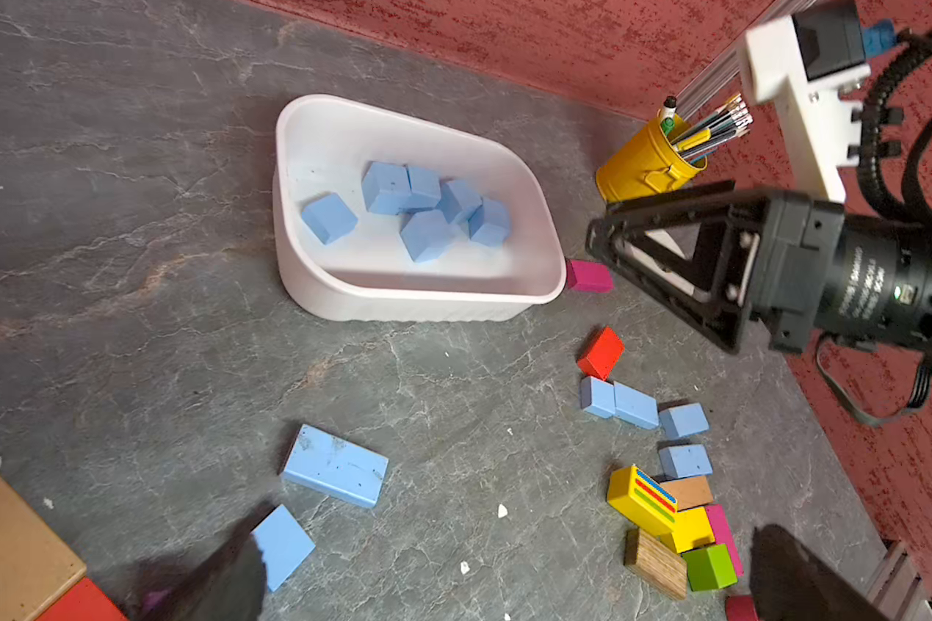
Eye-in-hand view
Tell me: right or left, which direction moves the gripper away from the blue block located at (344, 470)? right
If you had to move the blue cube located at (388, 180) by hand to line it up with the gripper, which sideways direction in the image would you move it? right
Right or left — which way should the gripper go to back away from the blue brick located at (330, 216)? right
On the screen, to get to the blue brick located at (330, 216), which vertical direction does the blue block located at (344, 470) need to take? up
